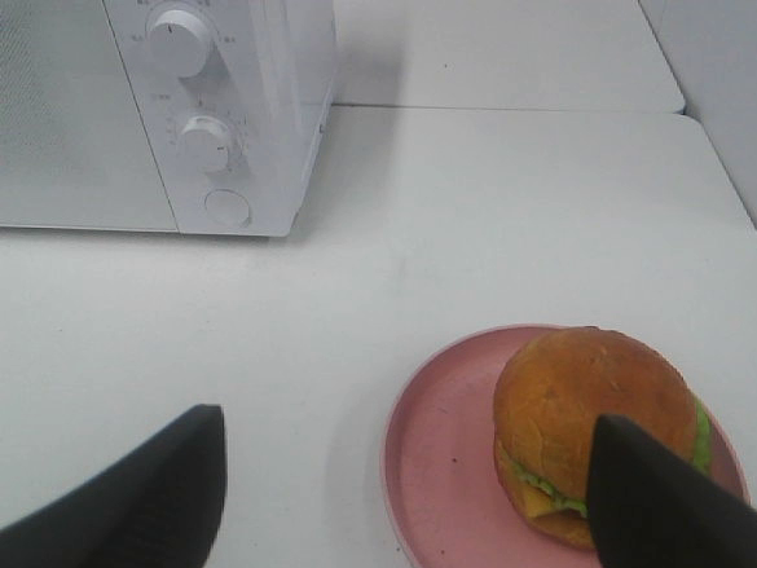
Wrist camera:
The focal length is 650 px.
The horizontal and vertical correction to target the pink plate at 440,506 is 0.02 m to the right and 0.18 m down.
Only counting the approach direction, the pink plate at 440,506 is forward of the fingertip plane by 0.20 m.
